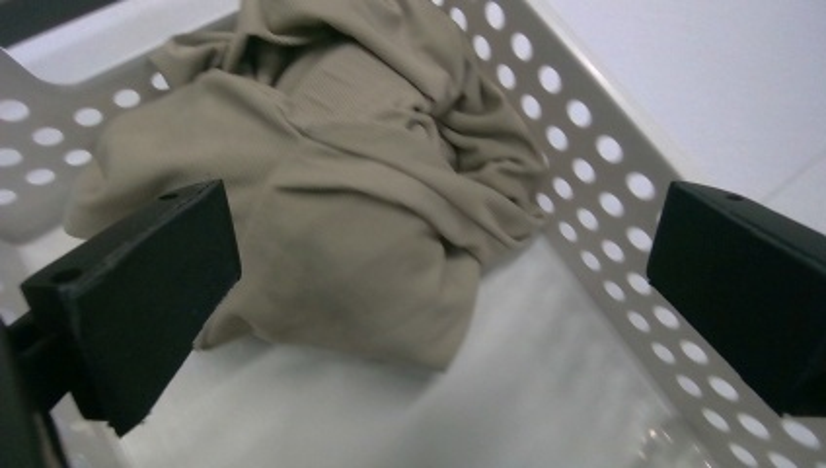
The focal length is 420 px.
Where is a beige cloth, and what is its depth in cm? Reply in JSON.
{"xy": [334, 108], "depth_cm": 13.1}
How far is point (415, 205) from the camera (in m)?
0.13
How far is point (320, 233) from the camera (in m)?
0.12
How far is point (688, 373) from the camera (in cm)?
15.9
